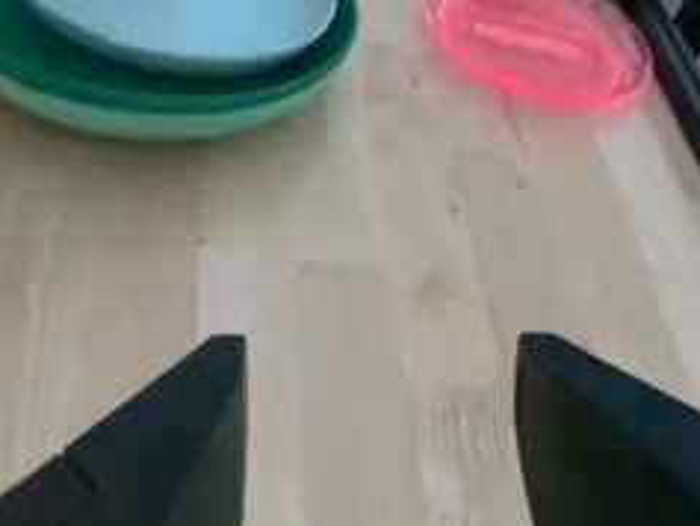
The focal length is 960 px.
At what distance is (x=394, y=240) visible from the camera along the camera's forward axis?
19.05 inches

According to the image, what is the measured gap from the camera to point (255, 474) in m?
0.376

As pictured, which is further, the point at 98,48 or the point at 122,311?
the point at 98,48

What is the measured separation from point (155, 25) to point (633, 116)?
1.013 feet

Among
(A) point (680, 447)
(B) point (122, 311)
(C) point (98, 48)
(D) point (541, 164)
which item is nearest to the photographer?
(A) point (680, 447)

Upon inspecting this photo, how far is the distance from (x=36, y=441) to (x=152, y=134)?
0.161m

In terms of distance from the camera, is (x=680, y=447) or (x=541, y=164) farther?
(x=541, y=164)

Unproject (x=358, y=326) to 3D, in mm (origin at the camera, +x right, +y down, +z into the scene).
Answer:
(3, 28, 439)

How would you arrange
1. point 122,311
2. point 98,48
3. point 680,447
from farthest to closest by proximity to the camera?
point 98,48 → point 122,311 → point 680,447

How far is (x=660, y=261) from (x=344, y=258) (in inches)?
6.98

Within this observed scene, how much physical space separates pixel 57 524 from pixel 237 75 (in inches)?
17.68

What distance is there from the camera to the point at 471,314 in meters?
0.462

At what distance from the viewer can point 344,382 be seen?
416 millimetres

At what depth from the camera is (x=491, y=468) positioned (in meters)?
0.406

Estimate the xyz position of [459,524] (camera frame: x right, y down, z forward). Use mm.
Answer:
(42, 102, 384)

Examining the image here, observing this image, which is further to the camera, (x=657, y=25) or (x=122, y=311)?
(x=657, y=25)

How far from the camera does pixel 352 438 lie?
0.398 m

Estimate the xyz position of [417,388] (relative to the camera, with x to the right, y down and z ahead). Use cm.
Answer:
(2.8, 5.4, 42.4)

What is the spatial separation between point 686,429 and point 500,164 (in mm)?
472

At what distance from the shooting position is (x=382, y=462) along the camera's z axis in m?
0.394

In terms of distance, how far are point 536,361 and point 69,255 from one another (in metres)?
0.354

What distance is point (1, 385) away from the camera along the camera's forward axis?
1.222 ft

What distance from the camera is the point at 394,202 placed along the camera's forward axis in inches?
19.80
